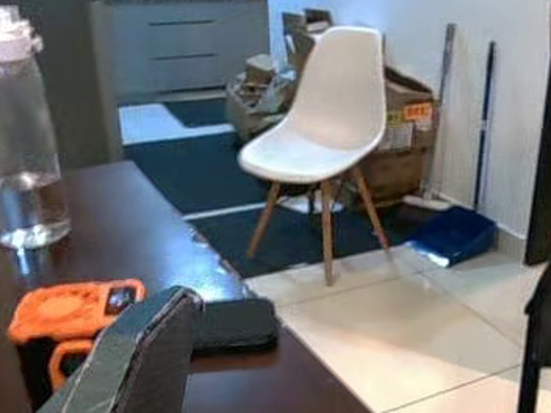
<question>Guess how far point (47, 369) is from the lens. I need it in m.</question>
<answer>I'd estimate 0.409 m.</answer>
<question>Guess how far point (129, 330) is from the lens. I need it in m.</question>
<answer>I'd estimate 0.091 m.</answer>
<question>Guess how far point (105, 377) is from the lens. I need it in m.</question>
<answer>I'd estimate 0.081 m.</answer>
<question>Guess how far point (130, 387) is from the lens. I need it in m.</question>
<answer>I'd estimate 0.080 m.</answer>
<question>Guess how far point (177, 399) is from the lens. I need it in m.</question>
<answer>I'd estimate 0.098 m.</answer>
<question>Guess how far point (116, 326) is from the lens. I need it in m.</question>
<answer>I'd estimate 0.094 m.</answer>
